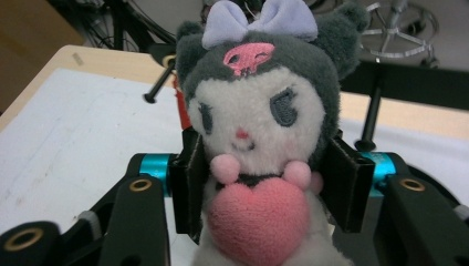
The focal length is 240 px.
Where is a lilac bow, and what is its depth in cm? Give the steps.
Position in the image: (287, 19)
Endpoints: (206, 26), (313, 16)
Span in pixels = √((313 − 206)² + (26 − 16)²) = 107 px
Real span ≈ 3.6 cm
Depth = focal length × real span ÷ span in pixels = 240 × 3.6 ÷ 107 = 8.1 cm
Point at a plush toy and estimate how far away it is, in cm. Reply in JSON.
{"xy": [262, 69], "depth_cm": 6.9}
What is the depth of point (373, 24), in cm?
114.4
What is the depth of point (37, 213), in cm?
37.0
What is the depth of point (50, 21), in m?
1.588
